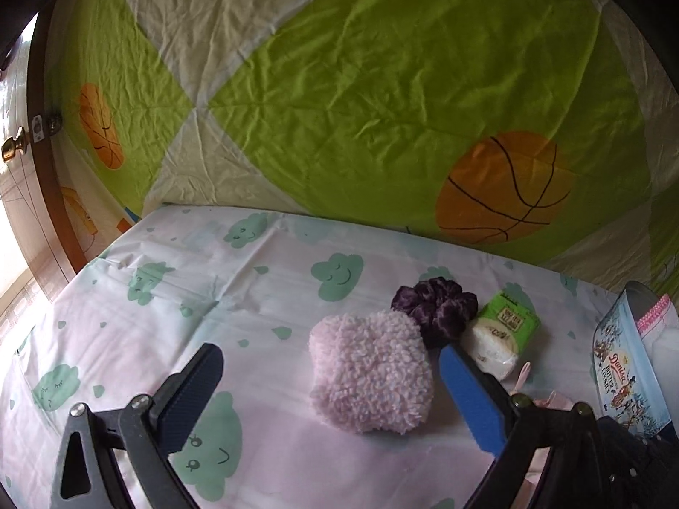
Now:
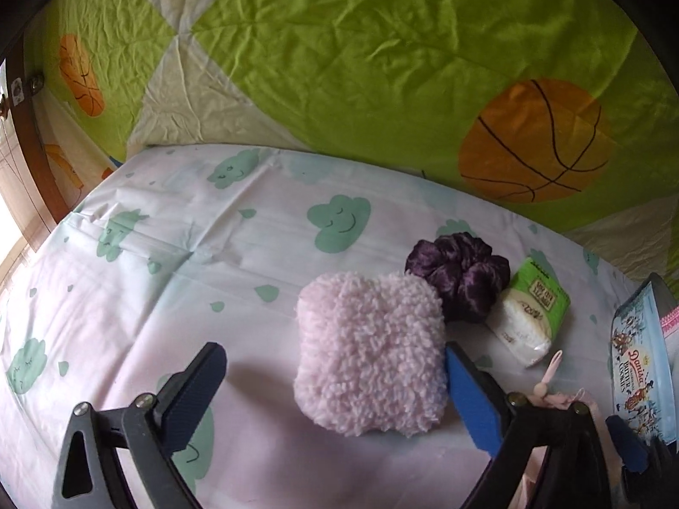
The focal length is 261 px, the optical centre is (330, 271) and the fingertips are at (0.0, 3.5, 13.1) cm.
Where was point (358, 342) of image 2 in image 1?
[354, 361]
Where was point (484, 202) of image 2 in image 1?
[462, 248]
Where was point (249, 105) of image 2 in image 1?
[258, 175]
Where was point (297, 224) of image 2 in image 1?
[303, 279]
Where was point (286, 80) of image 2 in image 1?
[290, 156]
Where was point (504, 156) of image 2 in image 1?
[474, 207]
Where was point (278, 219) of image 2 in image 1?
[287, 275]
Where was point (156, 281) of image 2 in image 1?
[189, 323]
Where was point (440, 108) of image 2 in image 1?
[416, 173]
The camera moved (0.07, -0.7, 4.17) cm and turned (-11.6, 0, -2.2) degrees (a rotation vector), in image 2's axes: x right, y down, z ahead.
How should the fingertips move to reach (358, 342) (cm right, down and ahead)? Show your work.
Same point in image 1: (354, 361)
Lens distortion: too large to triangulate
Estimated depth ≈ 9.6 cm
Right of the camera = (x − centre x) × depth ÷ focal length = (358 − 330) × 9.6 ÷ 261 = 1.0 cm
Down from the camera = (y − centre y) × depth ÷ focal length = (342 − 271) × 9.6 ÷ 261 = 2.6 cm
Offset = (right, down, depth) − fingertips = (1.0, 2.6, 9.6) − (0.0, 3.5, 13.1) = (1.0, -0.9, -3.5) cm
If I closed now, would that point be between the fingertips? maybe
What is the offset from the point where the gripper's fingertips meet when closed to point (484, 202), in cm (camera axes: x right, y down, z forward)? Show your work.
Same point in image 1: (462, 248)
Lens distortion: too large to triangulate
Estimated depth ≈ 21.9 cm
Right of the camera ≈ 15.2 cm
Down from the camera ≈ -6.8 cm
Offset = (right, down, depth) − fingertips = (15.2, -6.8, 21.9) − (0.0, 3.5, 13.1) = (15.2, -10.3, 8.8) cm
If I closed now, would that point be between the fingertips? no
